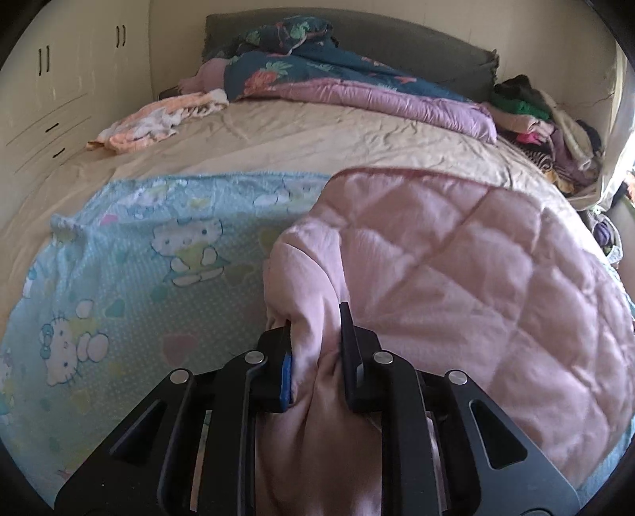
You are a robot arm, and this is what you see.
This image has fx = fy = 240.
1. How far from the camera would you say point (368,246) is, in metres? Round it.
Close to 0.16 m.
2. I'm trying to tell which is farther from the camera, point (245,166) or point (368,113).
Point (368,113) is deeper.
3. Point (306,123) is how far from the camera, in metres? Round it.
Around 0.60 m.
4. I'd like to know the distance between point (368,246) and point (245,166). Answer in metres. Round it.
0.31 m
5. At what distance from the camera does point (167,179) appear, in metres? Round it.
I'd say 0.34 m.
